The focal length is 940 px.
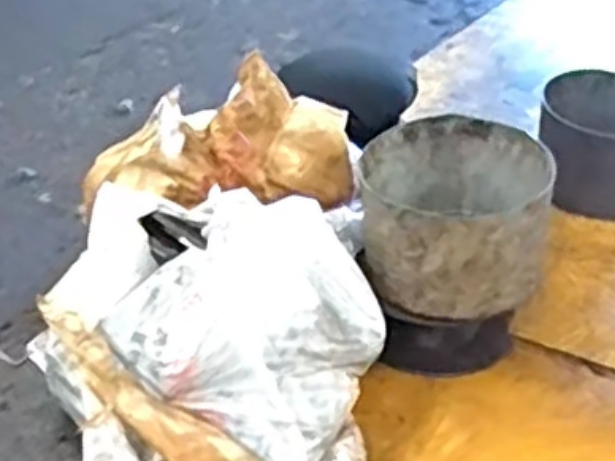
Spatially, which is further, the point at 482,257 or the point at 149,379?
the point at 482,257

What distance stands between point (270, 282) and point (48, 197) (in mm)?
698

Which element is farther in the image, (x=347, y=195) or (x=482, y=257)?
(x=347, y=195)

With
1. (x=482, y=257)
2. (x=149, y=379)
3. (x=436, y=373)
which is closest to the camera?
(x=149, y=379)

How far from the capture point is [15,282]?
1.58m

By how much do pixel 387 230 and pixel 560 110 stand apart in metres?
0.62

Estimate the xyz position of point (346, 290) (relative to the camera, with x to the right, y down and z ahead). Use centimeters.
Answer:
(5.6, 8.5, 133.9)

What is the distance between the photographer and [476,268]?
1.29 m

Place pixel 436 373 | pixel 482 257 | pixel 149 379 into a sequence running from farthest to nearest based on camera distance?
pixel 436 373 > pixel 482 257 > pixel 149 379

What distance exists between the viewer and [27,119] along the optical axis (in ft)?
6.73

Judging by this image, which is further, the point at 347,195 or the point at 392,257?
the point at 347,195

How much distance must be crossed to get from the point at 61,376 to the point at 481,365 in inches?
24.22

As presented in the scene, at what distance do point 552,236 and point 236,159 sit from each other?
2.179 ft

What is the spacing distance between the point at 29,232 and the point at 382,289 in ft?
2.25

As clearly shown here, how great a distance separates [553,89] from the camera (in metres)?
1.80

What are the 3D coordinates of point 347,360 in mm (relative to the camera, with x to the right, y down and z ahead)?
(55, 177, 1283)

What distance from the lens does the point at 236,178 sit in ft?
4.56

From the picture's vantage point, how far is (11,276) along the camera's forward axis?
5.216ft

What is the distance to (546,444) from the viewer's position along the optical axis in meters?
1.29

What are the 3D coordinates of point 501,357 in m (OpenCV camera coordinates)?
(0.298, 0.195, 1.435)

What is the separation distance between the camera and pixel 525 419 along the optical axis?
4.380 feet

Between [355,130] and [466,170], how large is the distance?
0.19 meters

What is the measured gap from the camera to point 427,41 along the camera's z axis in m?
2.47
